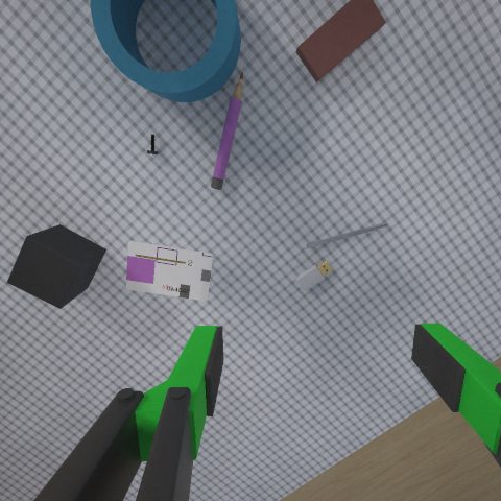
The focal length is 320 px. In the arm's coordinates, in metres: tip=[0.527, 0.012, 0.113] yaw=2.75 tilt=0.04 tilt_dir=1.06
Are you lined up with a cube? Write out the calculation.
Cube: at (55, 265)
Spot straight below the gripper: (287, 236)
Offset right in the image ~ -0.205 m
Offset up in the image ~ -0.014 m
Image right, in the arm's axes = (cos(yaw), sin(yaw)) = (cos(2.75), sin(2.75)) = (-0.924, 0.382)
Image up, in the arm's axes = (-sin(yaw), cos(yaw)) = (-0.382, -0.924)
Move = offset right * image right + offset up * image up = -0.205 * (-0.924, 0.382) + (-0.014) * (-0.382, -0.924) = (0.195, -0.065) m
Goal = tip + move = (0.527, 0.012) + (0.195, -0.065) = (0.722, -0.053) m
Distance to move = sqrt(0.195**2 + (-0.065)**2) = 0.206 m
Lined up (within 0.02 m)? 0.206 >= 0.02, so no
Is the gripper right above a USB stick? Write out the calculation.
USB stick: at (313, 275)
Spot straight below the gripper: (287, 236)
Offset right in the image ~ 0.027 m
Offset up in the image ~ -0.040 m
Image right, in the arm's axes = (cos(yaw), sin(yaw)) = (cos(2.75), sin(2.75)) = (-0.924, 0.382)
Image up, in the arm's axes = (-sin(yaw), cos(yaw)) = (-0.382, -0.924)
Move = offset right * image right + offset up * image up = 0.027 * (-0.924, 0.382) + (-0.040) * (-0.382, -0.924) = (-0.010, 0.047) m
Goal = tip + move = (0.527, 0.012) + (-0.010, 0.047) = (0.517, 0.059) m
Distance to move = sqrt((-0.010)**2 + 0.047**2) = 0.048 m
Lined up (within 0.02 m)? 0.048 >= 0.02, so no
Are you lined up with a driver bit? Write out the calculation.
Driver bit: at (347, 235)
Spot straight below the gripper: (287, 236)
Offset right in the image ~ 0.060 m
Offset up in the image ~ 0.002 m
Image right, in the arm's axes = (cos(yaw), sin(yaw)) = (cos(2.75), sin(2.75)) = (-0.924, 0.382)
Image up, in the arm's axes = (-sin(yaw), cos(yaw)) = (-0.382, -0.924)
Move = offset right * image right + offset up * image up = 0.060 * (-0.924, 0.382) + 0.002 * (-0.382, -0.924) = (-0.056, 0.021) m
Goal = tip + move = (0.527, 0.012) + (-0.056, 0.021) = (0.471, 0.033) m
Distance to move = sqrt((-0.056)**2 + 0.021**2) = 0.060 m
Lined up (within 0.02 m)? 0.060 >= 0.02, so no
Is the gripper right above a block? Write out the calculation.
Block: at (339, 37)
Spot straight below the gripper: (287, 236)
Offset right in the image ~ 0.038 m
Offset up in the image ~ 0.173 m
Image right, in the arm's axes = (cos(yaw), sin(yaw)) = (cos(2.75), sin(2.75)) = (-0.924, 0.382)
Image up, in the arm's axes = (-sin(yaw), cos(yaw)) = (-0.382, -0.924)
Move = offset right * image right + offset up * image up = 0.038 * (-0.924, 0.382) + 0.173 * (-0.382, -0.924) = (-0.101, -0.145) m
Goal = tip + move = (0.527, 0.012) + (-0.101, -0.145) = (0.426, -0.133) m
Distance to move = sqrt((-0.101)**2 + (-0.145)**2) = 0.177 m
Lined up (within 0.02 m)? 0.177 >= 0.02, so no
